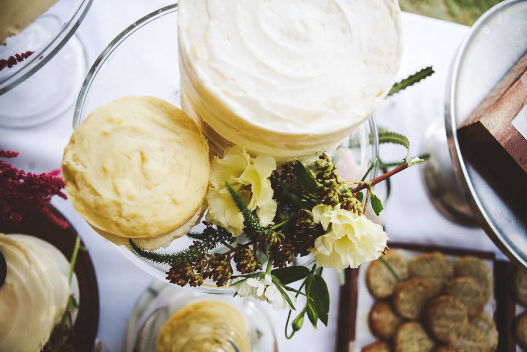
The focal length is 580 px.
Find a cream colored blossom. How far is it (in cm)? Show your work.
Pixel: (244, 185)
Edges: (231, 232), (247, 153)
Span in pixels = sqrt((247 - 231)**2 + (232 - 153)**2) = 81 px
Real span ~ 6.2 cm
Distance from the camera = focal length * real span / span in pixels = 580 * 6.2 / 81 = 44.4 cm
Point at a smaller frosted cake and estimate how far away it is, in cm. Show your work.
Pixel: (138, 171)
Edges: (101, 106), (175, 237)
Span in pixels = sqrt((175 - 101)**2 + (237 - 106)**2) = 150 px
Real span ~ 11.5 cm
Distance from the camera = focal length * real span / span in pixels = 580 * 11.5 / 150 = 44.5 cm
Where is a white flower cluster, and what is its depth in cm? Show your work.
Pixel: (263, 291)
Edges: (233, 280), (293, 302)
Span in pixels = sqrt((293 - 233)**2 + (302 - 280)**2) = 64 px
Real span ~ 5.1 cm
Distance from the camera = focal length * real span / span in pixels = 580 * 5.1 / 64 = 46.2 cm
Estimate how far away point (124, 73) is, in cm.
60.7
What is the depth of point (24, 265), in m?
0.600
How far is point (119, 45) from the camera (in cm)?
60.7
